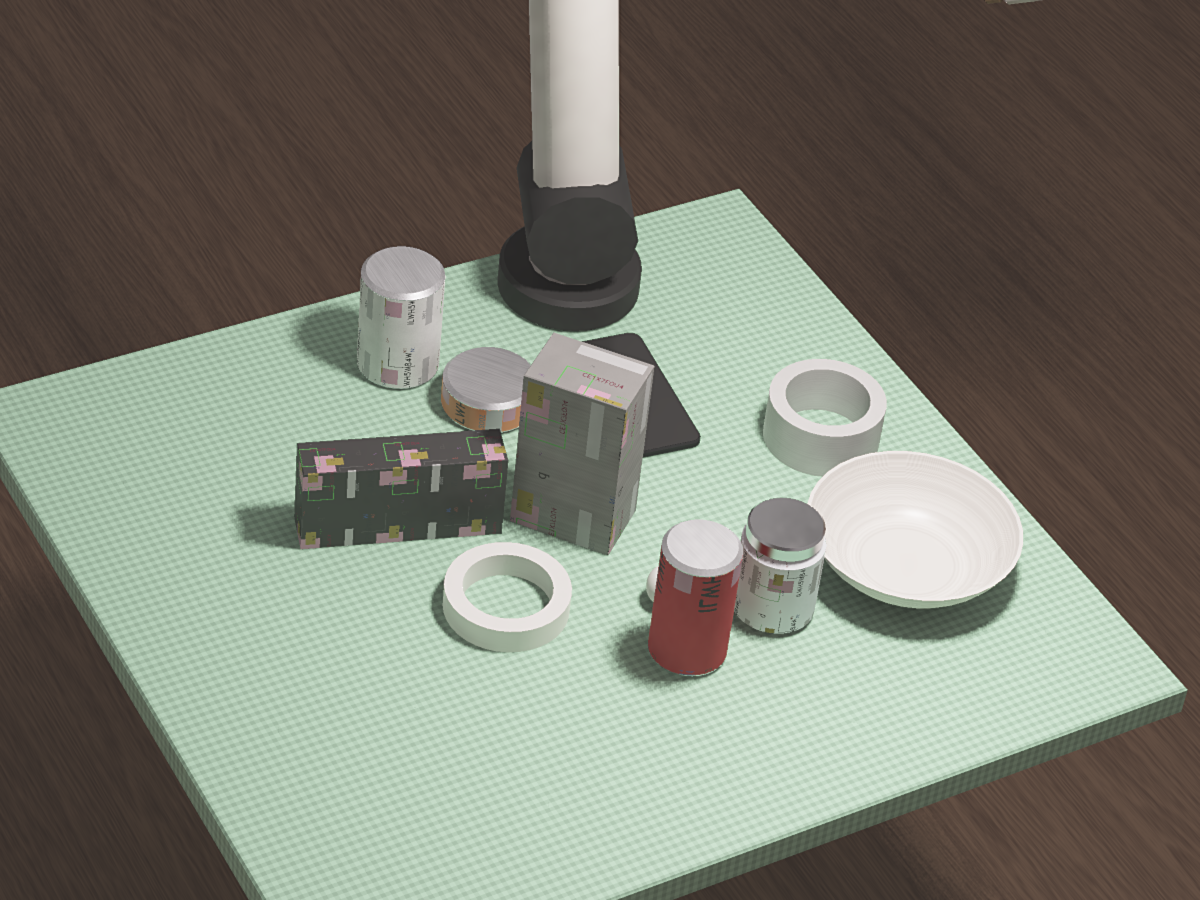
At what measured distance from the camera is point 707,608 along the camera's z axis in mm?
2648

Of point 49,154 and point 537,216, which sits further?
point 49,154

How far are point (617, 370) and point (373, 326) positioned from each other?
276mm

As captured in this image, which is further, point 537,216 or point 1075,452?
point 1075,452

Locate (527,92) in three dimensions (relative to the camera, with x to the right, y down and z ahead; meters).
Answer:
(-0.098, -0.484, 4.459)

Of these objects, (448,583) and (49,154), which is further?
(49,154)

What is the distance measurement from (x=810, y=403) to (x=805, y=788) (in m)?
0.462

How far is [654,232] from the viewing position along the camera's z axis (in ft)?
10.307

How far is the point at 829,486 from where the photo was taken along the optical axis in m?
2.834

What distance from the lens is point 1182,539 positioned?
153.62 inches

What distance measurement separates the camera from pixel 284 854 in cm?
252.4

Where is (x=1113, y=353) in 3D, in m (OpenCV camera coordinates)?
(0.647, -0.122, 4.151)

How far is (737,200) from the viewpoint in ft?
10.468

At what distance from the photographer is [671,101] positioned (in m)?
4.473

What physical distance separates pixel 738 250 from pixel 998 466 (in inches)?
36.70

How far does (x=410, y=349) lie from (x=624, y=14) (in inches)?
70.94

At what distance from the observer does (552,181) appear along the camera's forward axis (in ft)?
9.654
